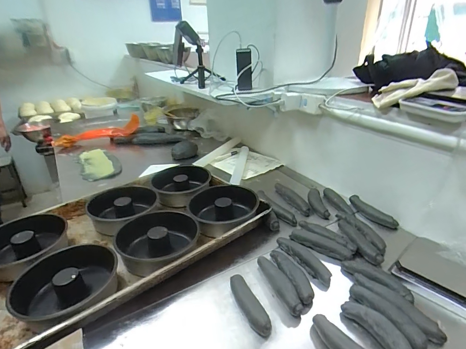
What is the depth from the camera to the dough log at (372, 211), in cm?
75.9
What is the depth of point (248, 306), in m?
0.505
